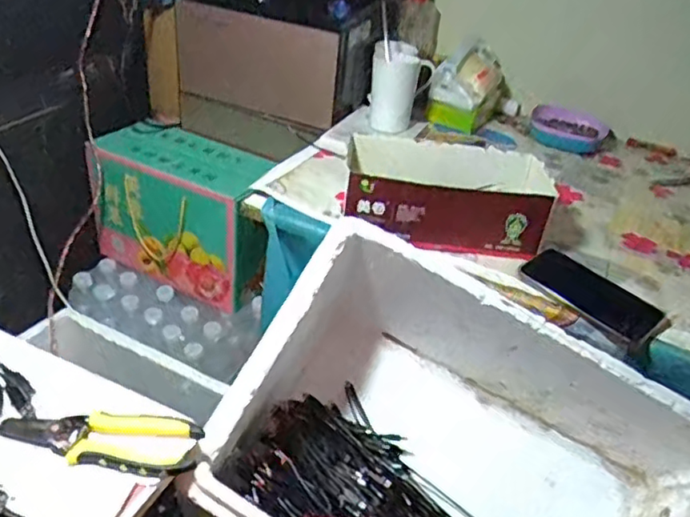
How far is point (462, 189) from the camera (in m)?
0.790
